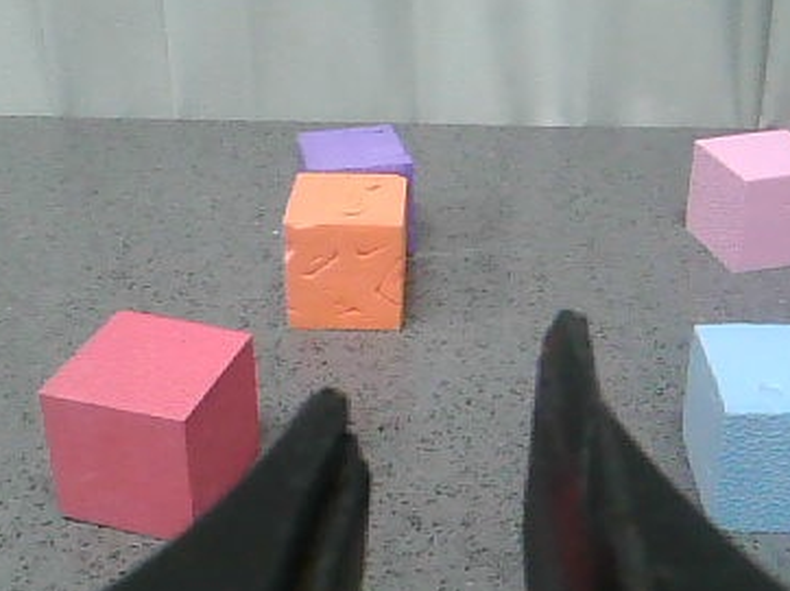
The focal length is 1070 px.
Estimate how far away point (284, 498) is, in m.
0.09
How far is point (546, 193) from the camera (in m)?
0.71
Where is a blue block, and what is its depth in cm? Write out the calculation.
Pixel: (782, 413)
Endpoints: (783, 326), (783, 531)
Apparent size = 531 − 326 = 205 px
Actual size ≈ 8.2 cm
Depth = focal length × actual size / apparent size = 1070 × 8.2 / 205 = 42.8 cm
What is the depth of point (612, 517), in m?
0.09
